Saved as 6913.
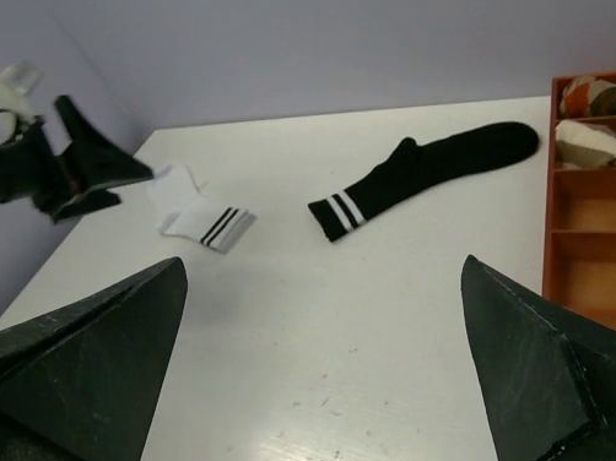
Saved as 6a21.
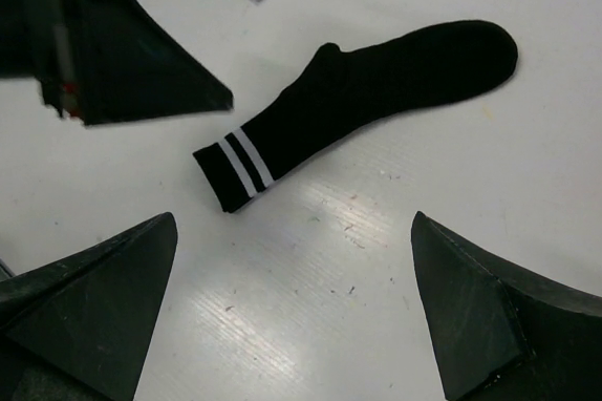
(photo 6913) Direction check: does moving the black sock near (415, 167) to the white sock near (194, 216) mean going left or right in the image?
left
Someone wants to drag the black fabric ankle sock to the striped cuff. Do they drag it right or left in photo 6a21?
left
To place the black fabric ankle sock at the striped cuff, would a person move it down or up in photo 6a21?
down
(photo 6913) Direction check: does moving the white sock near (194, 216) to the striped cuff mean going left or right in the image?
right
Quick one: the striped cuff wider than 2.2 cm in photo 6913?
Yes.
